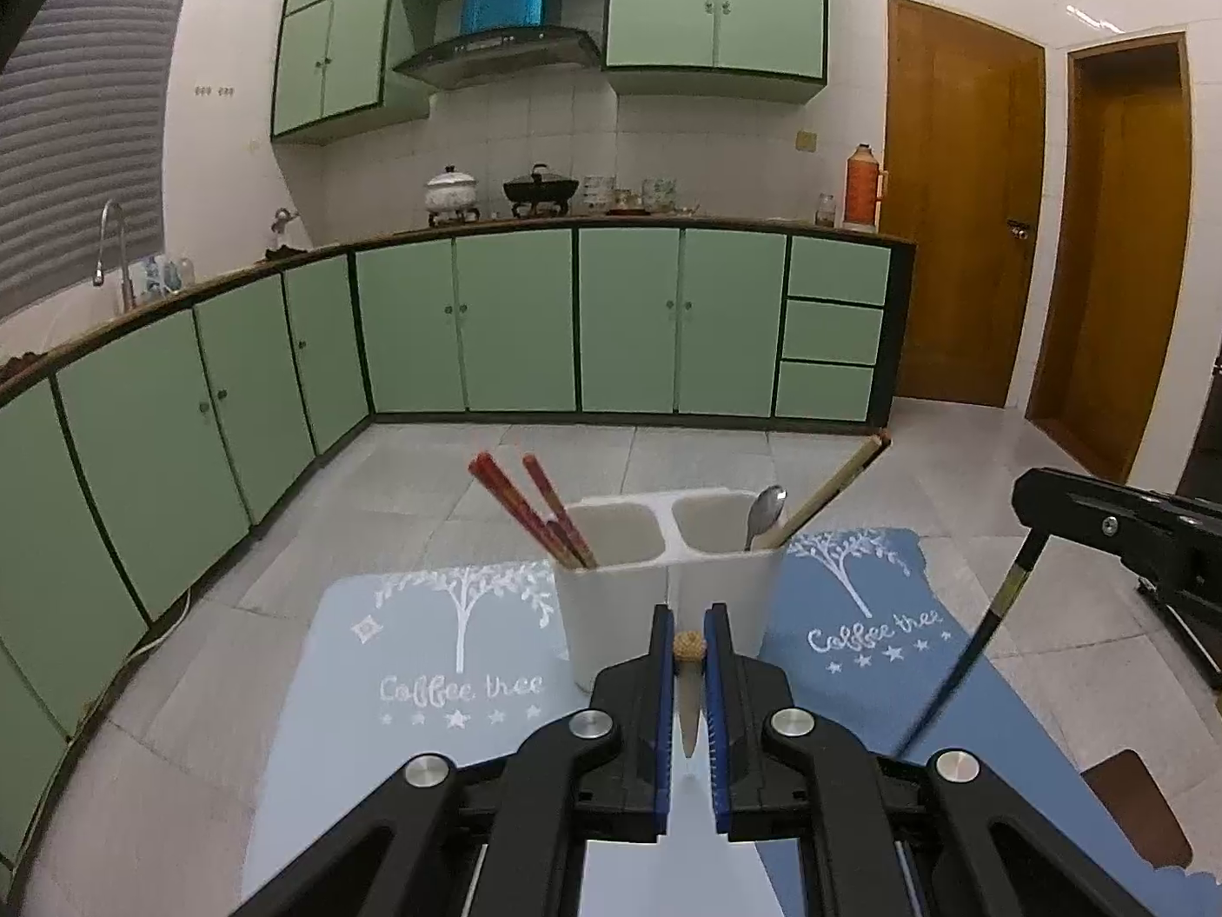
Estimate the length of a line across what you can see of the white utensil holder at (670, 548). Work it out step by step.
Physical span ≈ 14.0 cm
Opposite edges: (559, 600), (782, 557)
Span in the image = √((782 - 559)² + (600 - 557)²) = 227 px
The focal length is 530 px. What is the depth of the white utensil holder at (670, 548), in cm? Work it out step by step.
Distance = focal length · physical span / span in the image = 530 · 14.0 / 227 = 32.7 cm
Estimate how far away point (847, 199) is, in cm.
172.9
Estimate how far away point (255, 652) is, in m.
0.890
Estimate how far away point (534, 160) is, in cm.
196.3
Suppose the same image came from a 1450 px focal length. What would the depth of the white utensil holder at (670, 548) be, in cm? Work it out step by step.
Distance = focal length · physical span / span in the image = 1450 · 14.0 / 227 = 89.4 cm
